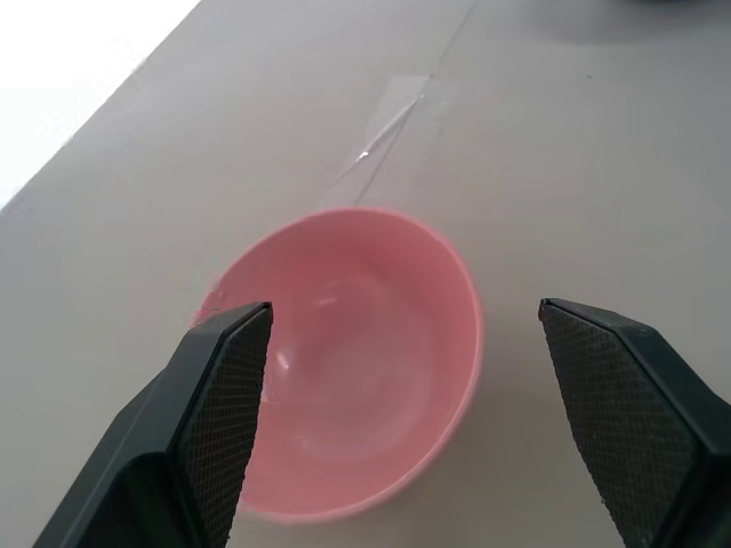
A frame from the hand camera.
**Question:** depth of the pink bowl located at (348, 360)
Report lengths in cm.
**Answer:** 22.6 cm.

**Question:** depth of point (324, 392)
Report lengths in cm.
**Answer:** 22.2 cm.

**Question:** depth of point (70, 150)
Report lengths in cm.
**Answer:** 50.6 cm.

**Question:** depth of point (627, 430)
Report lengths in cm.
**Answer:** 7.1 cm.

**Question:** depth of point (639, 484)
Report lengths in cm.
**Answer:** 6.9 cm.

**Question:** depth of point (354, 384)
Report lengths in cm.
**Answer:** 21.9 cm.

